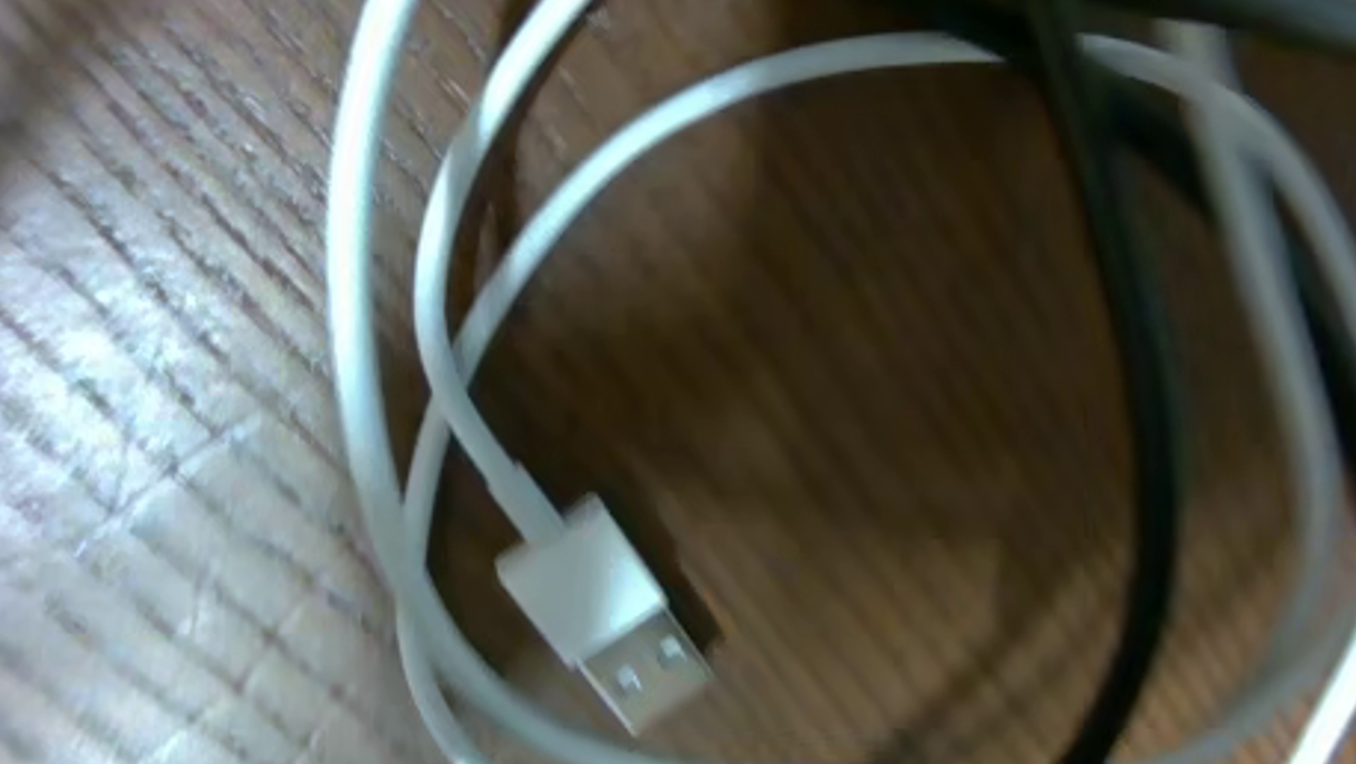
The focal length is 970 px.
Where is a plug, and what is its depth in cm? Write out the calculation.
Location: (575, 578)
Edge pixels: (558, 653), (657, 584)
Size in pixels = sqrt((657 - 558)^2 + (653 - 584)^2) = 121 px
Actual size: about 1.4 cm
Depth = focal length * actual size / size in pixels = 970 * 1.4 / 121 = 11.2 cm
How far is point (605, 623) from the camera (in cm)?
11.1
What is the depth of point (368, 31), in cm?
8.5
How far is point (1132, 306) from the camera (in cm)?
11.0
